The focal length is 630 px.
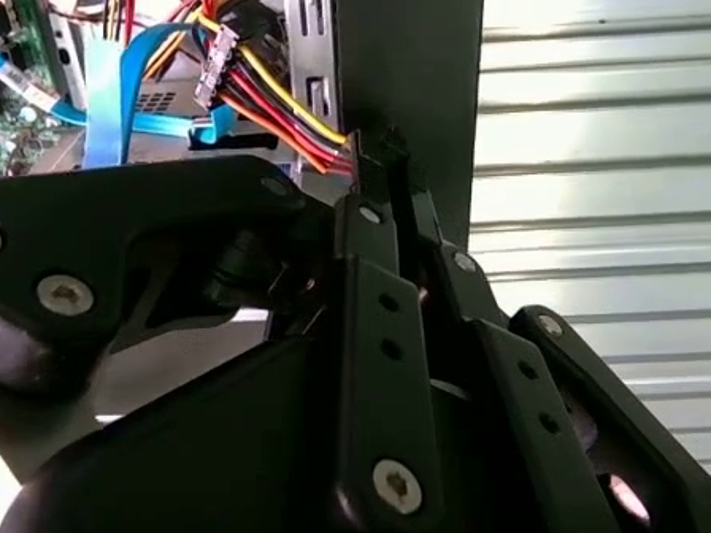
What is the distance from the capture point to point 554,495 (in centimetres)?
7.8

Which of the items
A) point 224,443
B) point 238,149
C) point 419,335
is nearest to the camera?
point 224,443

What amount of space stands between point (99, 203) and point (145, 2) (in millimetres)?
262

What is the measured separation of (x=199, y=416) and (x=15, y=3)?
0.310 m

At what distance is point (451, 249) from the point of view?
5.20 inches

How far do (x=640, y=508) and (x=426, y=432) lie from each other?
0.153 ft

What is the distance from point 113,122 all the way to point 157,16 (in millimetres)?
203

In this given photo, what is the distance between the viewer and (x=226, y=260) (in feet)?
0.359

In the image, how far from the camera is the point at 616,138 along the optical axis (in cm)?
36.9

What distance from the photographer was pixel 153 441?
0.217 feet

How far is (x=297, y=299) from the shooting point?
0.375 ft

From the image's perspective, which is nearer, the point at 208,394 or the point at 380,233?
the point at 208,394

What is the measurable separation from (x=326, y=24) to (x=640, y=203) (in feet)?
0.998

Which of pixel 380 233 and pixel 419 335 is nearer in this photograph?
pixel 419 335

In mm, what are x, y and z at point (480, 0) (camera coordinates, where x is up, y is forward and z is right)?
(65, 150, 31)

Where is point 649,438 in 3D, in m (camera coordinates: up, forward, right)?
(-0.027, 0.104, 0.047)

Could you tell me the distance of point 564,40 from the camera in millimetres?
333

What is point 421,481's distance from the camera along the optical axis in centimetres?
7.0

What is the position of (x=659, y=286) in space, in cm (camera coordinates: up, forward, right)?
(-1.3, 43.5, 20.6)

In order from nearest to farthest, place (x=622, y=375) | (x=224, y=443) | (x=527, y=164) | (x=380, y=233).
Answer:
(x=224, y=443) < (x=380, y=233) < (x=527, y=164) < (x=622, y=375)

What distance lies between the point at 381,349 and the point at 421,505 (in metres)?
0.024

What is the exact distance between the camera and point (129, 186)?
3.65 inches

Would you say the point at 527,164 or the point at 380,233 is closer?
the point at 380,233
